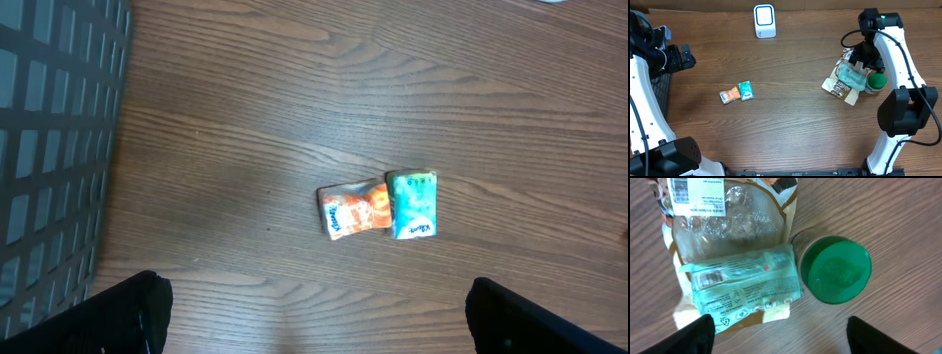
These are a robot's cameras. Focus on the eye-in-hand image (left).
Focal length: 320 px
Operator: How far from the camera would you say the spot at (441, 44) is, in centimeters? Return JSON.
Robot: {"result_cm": 36.5}
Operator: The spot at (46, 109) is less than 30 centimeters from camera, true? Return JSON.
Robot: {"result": true}
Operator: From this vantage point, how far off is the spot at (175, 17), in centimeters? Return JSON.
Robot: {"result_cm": 32.1}
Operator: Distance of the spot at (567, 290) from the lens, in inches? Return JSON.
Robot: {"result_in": 17.1}
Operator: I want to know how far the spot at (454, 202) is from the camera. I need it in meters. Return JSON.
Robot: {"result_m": 0.392}
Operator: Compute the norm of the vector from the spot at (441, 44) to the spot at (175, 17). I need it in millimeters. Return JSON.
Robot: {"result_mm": 290}
